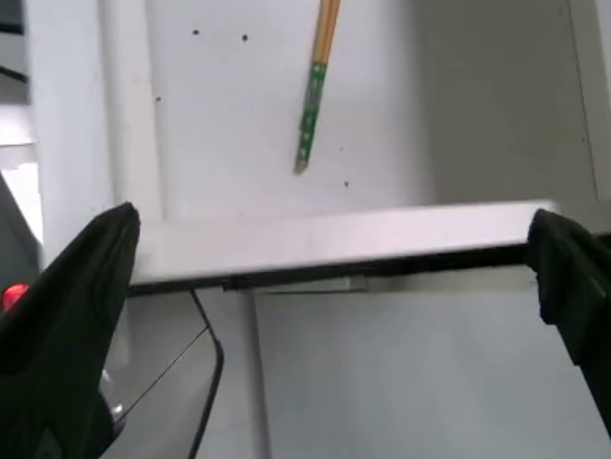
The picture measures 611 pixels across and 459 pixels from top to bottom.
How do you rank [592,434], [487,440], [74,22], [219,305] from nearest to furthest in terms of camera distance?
[74,22] → [592,434] → [487,440] → [219,305]

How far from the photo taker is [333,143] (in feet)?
1.160

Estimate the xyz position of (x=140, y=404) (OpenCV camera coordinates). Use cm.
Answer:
(-13.2, 14.0, 40.3)

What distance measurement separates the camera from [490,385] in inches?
10.72

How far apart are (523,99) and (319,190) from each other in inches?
8.14

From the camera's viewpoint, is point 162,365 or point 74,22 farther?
point 162,365

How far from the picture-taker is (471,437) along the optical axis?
0.288 metres

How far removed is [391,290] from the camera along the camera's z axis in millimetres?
353

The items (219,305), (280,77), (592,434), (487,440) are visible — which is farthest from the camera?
(219,305)

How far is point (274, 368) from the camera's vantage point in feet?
1.812

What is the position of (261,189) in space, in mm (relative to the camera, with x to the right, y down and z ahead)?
(-29, -25, 330)

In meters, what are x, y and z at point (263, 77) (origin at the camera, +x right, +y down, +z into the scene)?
(-0.028, -0.100, 0.339)

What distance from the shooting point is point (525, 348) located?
25.1cm

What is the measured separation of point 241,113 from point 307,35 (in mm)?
78

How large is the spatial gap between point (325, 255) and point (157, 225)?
2.38 inches

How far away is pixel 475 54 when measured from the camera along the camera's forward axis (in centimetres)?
41.3

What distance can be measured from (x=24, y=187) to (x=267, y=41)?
0.215m

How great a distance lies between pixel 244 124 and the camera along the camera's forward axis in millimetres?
331

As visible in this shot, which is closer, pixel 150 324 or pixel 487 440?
pixel 487 440

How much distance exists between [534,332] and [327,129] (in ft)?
0.610

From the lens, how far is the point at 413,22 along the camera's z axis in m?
0.393

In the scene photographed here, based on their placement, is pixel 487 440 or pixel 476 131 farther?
pixel 476 131

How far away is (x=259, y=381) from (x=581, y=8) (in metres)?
0.520
